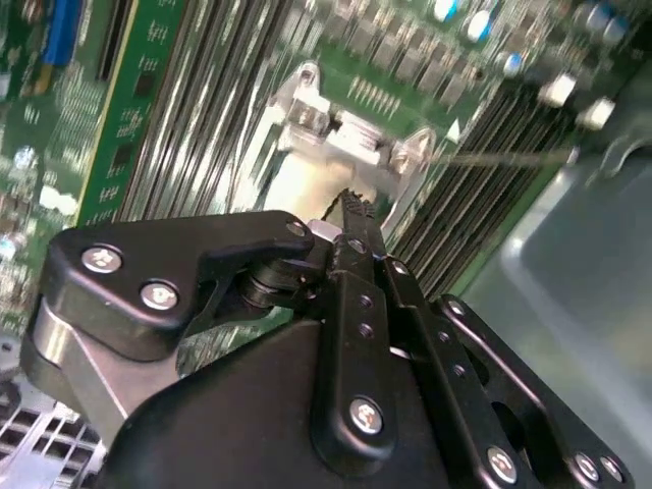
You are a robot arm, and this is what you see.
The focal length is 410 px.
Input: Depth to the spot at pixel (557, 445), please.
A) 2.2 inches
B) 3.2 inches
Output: B
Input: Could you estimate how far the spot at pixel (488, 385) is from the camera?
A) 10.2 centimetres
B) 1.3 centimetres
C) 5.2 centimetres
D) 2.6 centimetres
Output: A
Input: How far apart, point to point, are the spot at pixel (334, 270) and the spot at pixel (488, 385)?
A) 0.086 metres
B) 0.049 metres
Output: B
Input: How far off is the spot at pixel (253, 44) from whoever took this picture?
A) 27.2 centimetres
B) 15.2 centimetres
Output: B
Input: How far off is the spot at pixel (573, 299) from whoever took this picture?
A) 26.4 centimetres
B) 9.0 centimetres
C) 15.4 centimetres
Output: C
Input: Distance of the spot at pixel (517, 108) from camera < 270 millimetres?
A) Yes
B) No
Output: A
